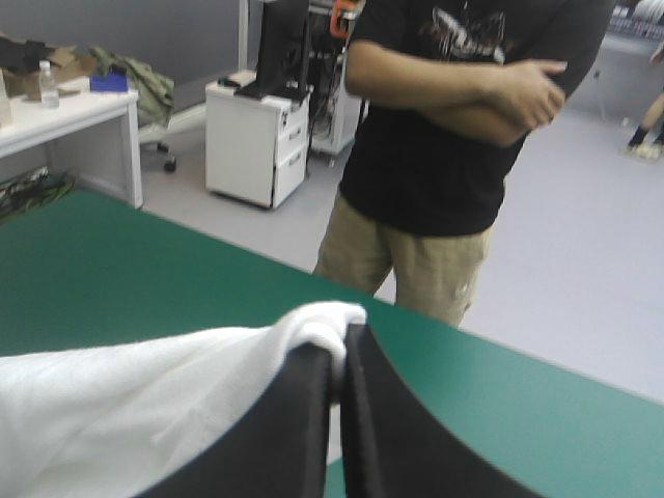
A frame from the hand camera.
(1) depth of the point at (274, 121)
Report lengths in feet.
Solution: 8.0
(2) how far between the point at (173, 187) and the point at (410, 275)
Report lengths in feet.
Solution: 6.8
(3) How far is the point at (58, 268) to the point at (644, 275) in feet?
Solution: 8.1
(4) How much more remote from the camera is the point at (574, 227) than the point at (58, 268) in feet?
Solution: 6.1
